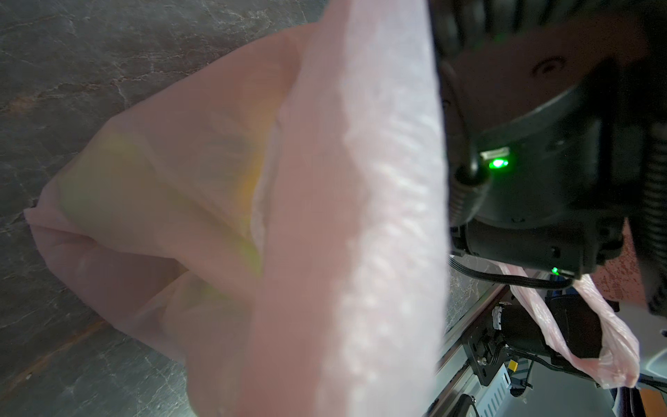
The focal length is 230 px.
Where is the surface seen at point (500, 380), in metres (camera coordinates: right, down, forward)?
(0.265, 0.252, 0.364)

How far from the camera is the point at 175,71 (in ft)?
0.792

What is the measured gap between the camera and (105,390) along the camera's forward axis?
0.166 m

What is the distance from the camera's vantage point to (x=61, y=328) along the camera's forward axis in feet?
0.534

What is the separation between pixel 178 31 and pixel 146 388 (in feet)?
1.037

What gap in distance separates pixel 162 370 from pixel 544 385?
59.1cm

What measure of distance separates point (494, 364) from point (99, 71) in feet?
1.916

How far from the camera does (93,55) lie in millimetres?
210

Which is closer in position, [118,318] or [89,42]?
[118,318]

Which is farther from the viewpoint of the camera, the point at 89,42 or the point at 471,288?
the point at 471,288

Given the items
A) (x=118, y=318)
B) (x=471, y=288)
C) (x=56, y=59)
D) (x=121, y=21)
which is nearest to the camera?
(x=118, y=318)

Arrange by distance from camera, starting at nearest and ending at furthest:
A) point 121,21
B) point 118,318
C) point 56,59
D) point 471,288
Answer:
1. point 118,318
2. point 56,59
3. point 121,21
4. point 471,288

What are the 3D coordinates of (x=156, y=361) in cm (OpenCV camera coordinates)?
(-13.6, 11.3, 18.3)

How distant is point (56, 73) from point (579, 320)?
1.848 ft

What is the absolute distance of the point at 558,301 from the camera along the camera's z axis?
0.289 metres

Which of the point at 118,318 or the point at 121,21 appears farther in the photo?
the point at 121,21

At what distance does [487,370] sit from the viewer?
34.5 centimetres

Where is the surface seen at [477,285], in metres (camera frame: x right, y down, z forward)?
(0.247, 0.124, 0.395)

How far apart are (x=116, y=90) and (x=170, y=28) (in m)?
0.091

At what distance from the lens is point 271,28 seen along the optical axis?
315 mm

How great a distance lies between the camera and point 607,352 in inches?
9.41

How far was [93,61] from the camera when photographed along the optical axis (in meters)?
0.209

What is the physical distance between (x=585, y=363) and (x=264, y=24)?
0.528 m
